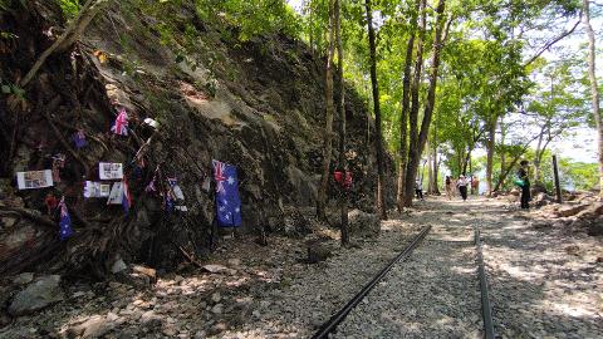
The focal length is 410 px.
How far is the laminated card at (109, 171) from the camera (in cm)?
603.9
